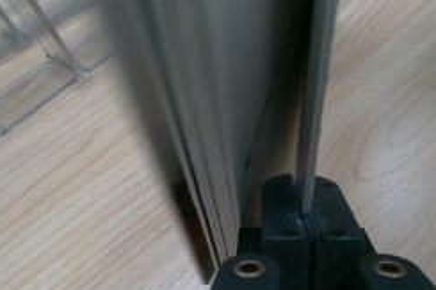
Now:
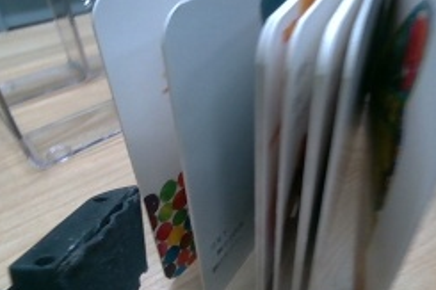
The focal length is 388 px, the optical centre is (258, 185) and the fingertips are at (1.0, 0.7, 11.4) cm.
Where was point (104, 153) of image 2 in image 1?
[41, 124]
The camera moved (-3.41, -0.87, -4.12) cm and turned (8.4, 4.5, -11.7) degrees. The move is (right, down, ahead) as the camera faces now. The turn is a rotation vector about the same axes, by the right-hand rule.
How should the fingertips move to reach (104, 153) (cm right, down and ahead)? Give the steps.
In image 1: (41, 124)
Lens distortion: small
With the camera's turn undone = (41, 124) rotated by (-8.4, -4.5, 11.7) degrees = (16, 133)
Disparity in x = 16 - 104 = -88 px
Pixels from centre = 16 - 258 = -242 px
Depth = (focal length · move right - pixels from centre · move ahead) / disparity = (388 · (-3.41) - (-242) · (-4.12)) / (-88) = (-1323.08 - 997.04) / (-88) = -2320.12 / (-88) = 26.4 cm
Right of the camera = (x - centre x) · depth / focal length = (104 - 258) · 26.4 / 388 = -10.5 cm
Down from the camera = (y - centre y) · depth / focal length = (153 - 185) · 26.4 / 388 = -2.2 cm
Offset = (right, down, depth) - fingertips = (-10.5, -2.2, 26.4) - (1.0, 0.7, 11.4) = (-11.5, -2.9, 15.0) cm
Between the fingers? no
